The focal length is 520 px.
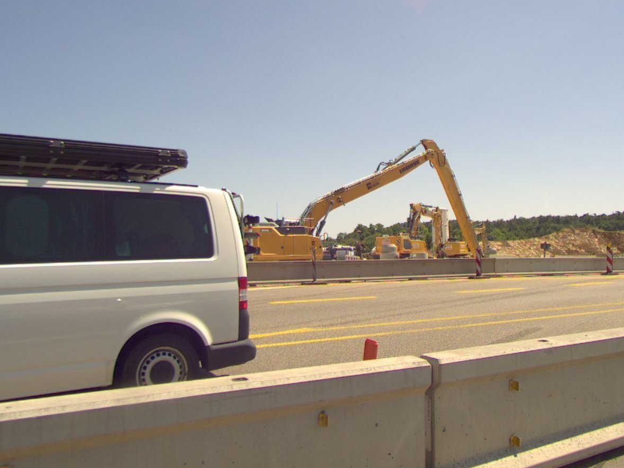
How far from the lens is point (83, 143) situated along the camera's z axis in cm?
426

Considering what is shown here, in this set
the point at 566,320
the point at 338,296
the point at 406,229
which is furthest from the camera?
the point at 406,229

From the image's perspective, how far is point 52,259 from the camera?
4.01m

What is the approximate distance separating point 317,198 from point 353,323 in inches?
705

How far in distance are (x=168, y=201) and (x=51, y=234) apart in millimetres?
1009

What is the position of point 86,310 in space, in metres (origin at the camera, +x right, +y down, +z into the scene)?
(-1.76, 0.57, 4.11)

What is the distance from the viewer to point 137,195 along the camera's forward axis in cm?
452

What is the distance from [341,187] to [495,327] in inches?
748

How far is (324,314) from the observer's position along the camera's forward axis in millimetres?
9952

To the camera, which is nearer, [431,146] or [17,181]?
[17,181]

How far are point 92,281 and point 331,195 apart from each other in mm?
23021

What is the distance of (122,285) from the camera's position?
425cm

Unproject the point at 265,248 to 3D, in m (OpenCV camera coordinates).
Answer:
(-0.46, 0.14, 5.21)

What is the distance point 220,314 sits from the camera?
470cm

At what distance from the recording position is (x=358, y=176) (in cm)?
2785

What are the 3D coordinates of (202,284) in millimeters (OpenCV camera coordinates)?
(-967, 428, 4606)

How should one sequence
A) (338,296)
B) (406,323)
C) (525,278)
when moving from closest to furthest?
(406,323) → (338,296) → (525,278)

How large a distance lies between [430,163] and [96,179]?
28.0 m

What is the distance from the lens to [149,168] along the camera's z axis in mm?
4998

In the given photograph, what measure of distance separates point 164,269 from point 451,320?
6.33m

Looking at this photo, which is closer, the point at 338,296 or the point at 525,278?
the point at 338,296

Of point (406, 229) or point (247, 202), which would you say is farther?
point (406, 229)

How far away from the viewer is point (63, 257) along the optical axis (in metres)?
4.07
